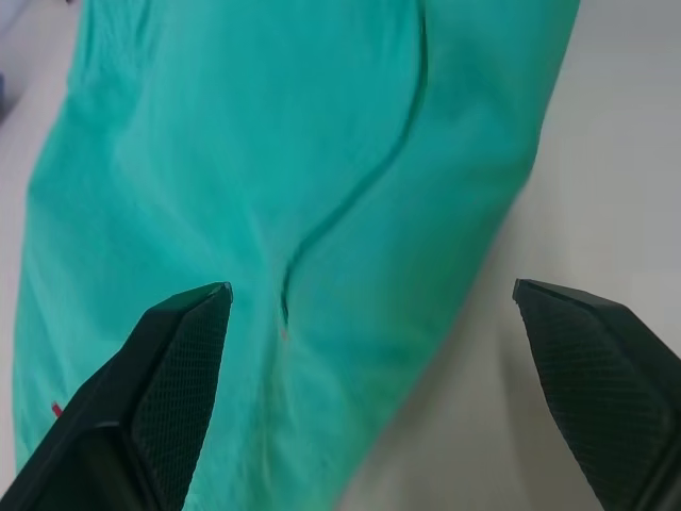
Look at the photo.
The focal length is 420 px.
Point (x=617, y=313) sits 7.3 cm from the camera.
The photo places point (x=37, y=219) at a depth of 21.9 cm.
From where the picture was taken, point (x=12, y=119) is about 44.7 cm away.
Of point (x=20, y=111) and point (x=87, y=287), the one in front from the camera's view is point (x=87, y=287).
Seen from the camera, point (x=379, y=471) lies at a depth of 12.3 cm.
The straight-line distance between point (x=12, y=119) and point (x=617, y=313) is 57.3 cm.
